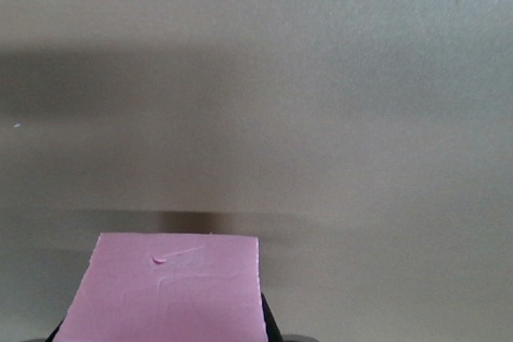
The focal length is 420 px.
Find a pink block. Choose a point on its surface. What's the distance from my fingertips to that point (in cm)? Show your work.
Where the fingertips would meet: at (171, 311), depth ≈ 16.4 cm
Pink block: at (161, 336), depth ≈ 11.8 cm
Forward = object depth − fingertip depth = 11.8 − 16.4 = -4.6 cm
Right of the fingertips ≈ 0.0 cm
Down from the fingertips ≈ -0.9 cm
Total distance = √(forward² + right² + down²) = √((-4.6)² + 0.0² + (-0.9)²) = 4.7 cm
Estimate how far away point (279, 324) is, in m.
0.213
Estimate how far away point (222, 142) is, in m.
0.188
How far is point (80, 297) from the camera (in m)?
0.132
